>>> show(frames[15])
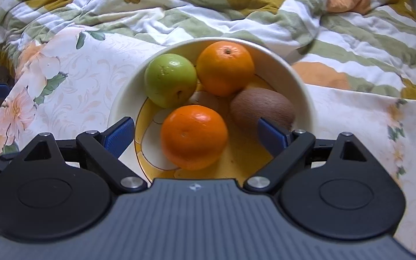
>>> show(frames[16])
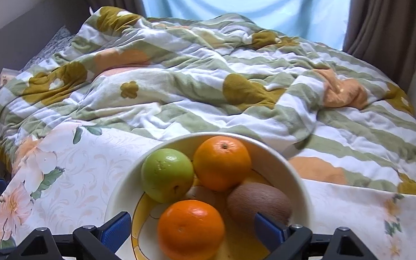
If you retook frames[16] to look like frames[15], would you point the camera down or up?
Down.
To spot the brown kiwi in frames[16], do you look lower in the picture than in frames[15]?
Yes.
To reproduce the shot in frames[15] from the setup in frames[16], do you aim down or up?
Down.
